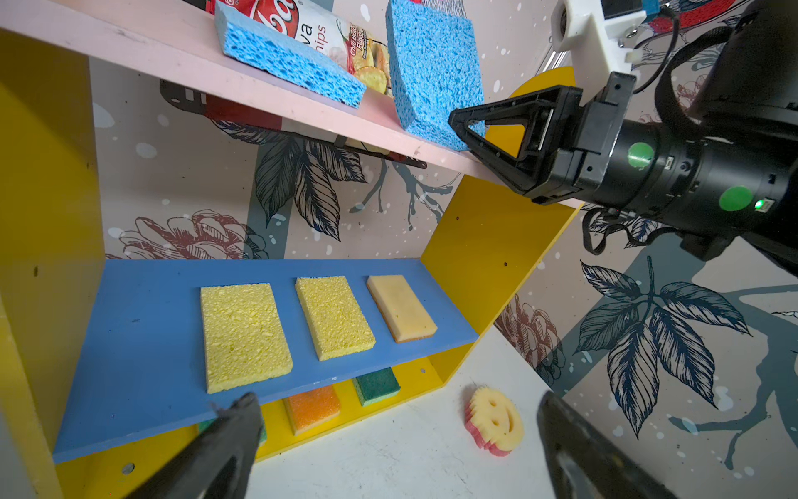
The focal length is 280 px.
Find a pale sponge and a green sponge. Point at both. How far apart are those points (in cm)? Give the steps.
Pale sponge: pixel (247, 356), depth ≈ 28.6 cm
Green sponge: pixel (378, 387), depth ≈ 46.9 cm
Gap across the image ≈ 16.8 cm
Depth gap = 46.9 − 28.6 = 18.3 cm
Distance = √(gap across the image² + depth gap²) = √(16.8² + 18.3²) = 24.8 cm
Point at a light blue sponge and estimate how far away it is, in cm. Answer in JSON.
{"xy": [436, 77], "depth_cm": 21.6}
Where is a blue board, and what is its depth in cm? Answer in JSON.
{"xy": [139, 390], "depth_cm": 24.1}
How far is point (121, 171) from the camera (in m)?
0.418
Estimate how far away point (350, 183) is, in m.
0.660
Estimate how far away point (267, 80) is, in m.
0.136
